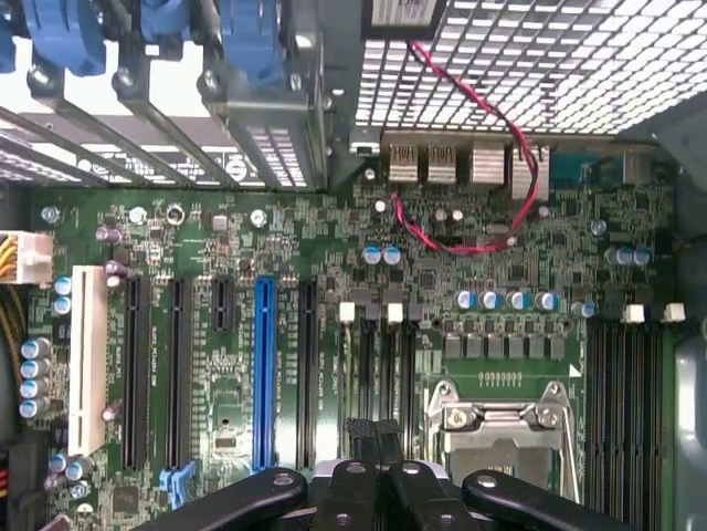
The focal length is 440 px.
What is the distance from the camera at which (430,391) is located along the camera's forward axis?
215 mm

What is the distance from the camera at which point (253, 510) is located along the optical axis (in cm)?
8.2

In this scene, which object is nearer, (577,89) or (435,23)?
(435,23)

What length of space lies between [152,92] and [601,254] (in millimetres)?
213

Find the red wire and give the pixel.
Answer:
(527, 204)

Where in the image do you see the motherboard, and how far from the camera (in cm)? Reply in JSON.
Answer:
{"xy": [464, 237], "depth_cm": 21.7}

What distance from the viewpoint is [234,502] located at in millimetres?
83

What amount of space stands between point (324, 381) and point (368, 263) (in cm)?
6.1

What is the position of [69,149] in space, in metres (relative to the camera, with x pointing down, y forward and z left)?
(-0.042, 0.150, 0.099)

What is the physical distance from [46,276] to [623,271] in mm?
284

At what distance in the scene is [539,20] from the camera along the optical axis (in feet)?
0.333

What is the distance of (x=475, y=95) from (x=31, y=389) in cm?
22.4

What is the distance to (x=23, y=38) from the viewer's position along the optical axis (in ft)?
0.327

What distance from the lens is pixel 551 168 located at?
0.208 meters

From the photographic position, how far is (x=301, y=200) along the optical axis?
21.5 centimetres

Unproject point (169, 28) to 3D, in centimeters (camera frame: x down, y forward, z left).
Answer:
(-5.4, 9.7, 4.1)

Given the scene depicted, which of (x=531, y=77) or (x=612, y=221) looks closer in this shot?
(x=531, y=77)

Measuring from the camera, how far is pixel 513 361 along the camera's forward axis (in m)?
0.217

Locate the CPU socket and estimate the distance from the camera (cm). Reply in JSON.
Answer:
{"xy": [503, 425], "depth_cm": 20.9}

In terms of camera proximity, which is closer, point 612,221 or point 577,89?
point 577,89
